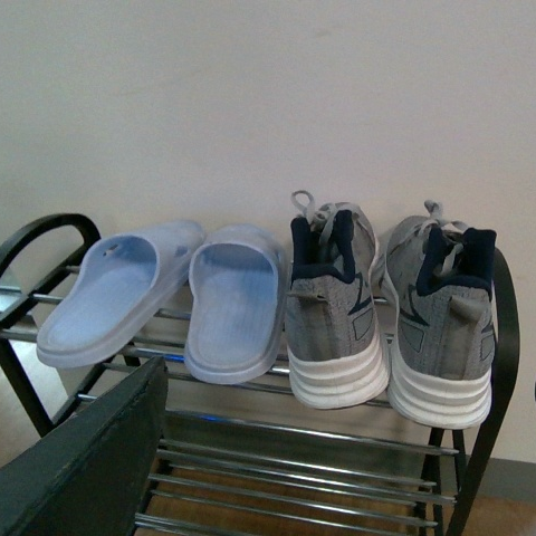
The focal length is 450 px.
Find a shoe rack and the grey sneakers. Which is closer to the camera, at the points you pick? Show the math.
Shoe rack: pixel (26, 240), depth ~ 44.0 cm
Grey sneakers: pixel (333, 302), depth ~ 30.9 cm
Comparison: 30.9 < 44.0
Answer: grey sneakers
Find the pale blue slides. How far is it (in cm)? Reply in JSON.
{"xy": [232, 296], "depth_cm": 44.7}
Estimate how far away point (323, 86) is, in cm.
43.6
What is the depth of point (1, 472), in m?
0.065
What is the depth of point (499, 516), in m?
0.748
